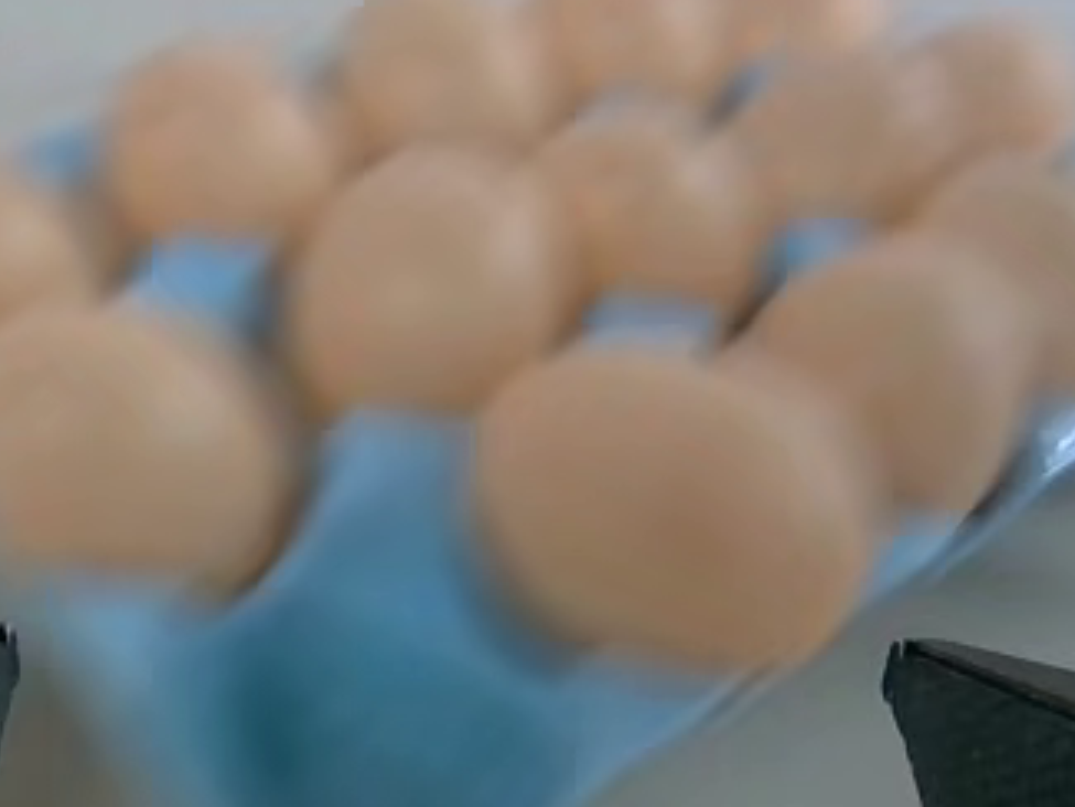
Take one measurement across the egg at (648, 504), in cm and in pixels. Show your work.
Physical span ≈ 4.6 cm
Endpoints: (472, 474), (872, 544)
Span in pixels = √((872 − 472)² + (544 − 474)²) = 406 px
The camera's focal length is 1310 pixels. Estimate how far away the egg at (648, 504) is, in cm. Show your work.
Distance from the camera = focal length × physical span / span in pixels = 1310 × 4.6 / 406 = 14.8 cm
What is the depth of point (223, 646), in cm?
15.5
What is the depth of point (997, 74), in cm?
24.0
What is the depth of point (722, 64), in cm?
24.4
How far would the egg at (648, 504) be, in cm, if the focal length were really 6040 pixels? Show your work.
Distance from the camera = focal length × physical span / span in pixels = 6040 × 4.6 / 406 = 68.4 cm
